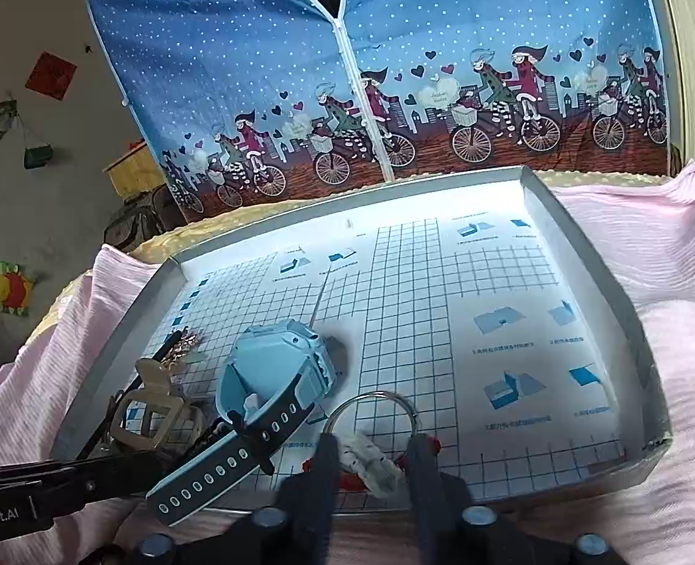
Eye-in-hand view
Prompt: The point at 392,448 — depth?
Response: 5.9 inches

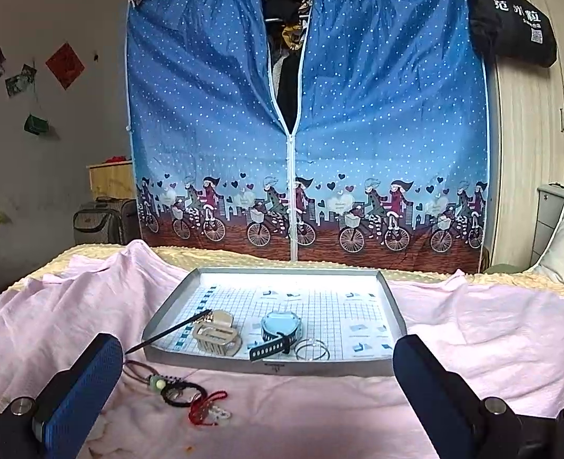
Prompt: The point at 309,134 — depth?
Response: 44.8 inches

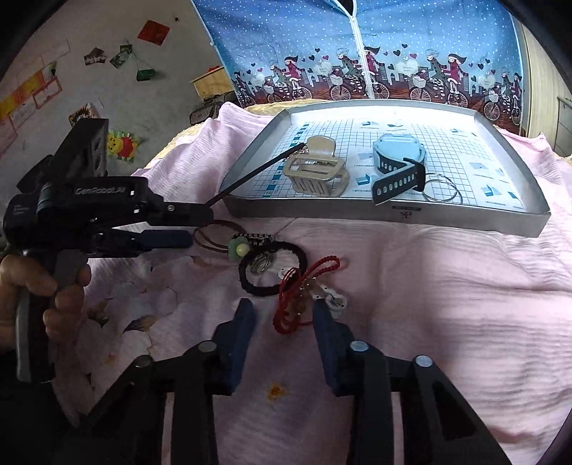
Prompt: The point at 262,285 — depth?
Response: 5.9 inches

